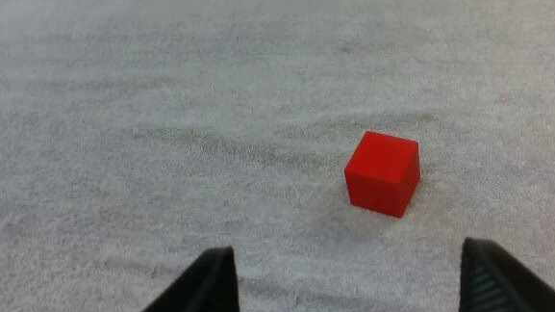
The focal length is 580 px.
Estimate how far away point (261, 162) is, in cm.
46.9
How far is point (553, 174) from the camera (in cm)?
41.6
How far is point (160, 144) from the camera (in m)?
0.501
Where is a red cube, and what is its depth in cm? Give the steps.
Location: (383, 173)
Edges: (372, 210), (393, 136)
Size in the image = sqrt((393 - 372)^2 + (210 - 136)^2) = 77 px
True size ≈ 5.4 cm
Distance = focal length * true size / size in the image = 580 * 5.4 / 77 = 40.7 cm
